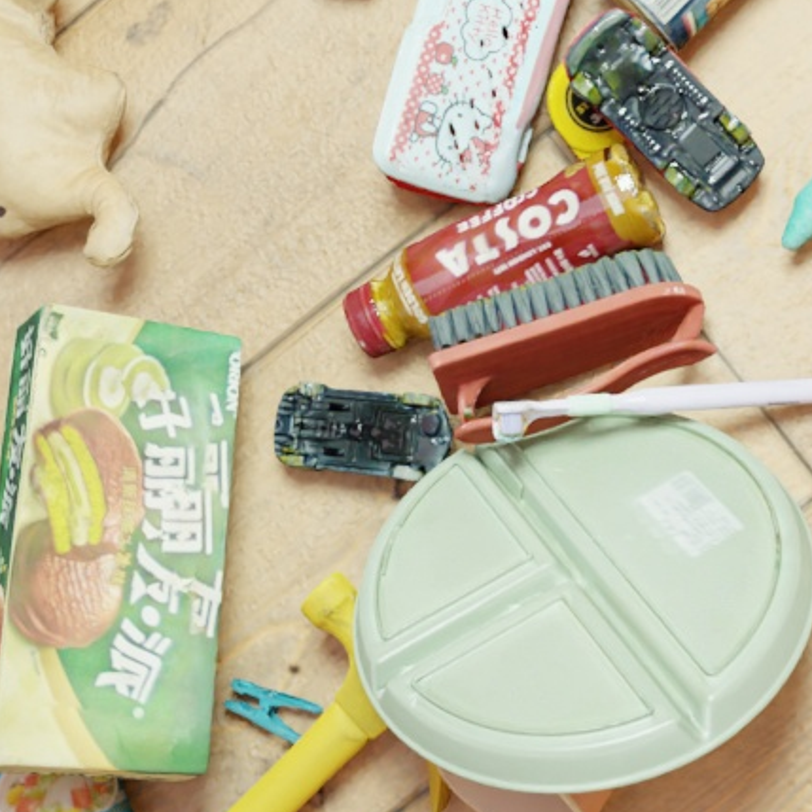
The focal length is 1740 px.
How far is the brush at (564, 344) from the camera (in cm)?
90.2
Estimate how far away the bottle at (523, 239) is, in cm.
93.3
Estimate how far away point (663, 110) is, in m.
0.89
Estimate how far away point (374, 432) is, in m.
0.93
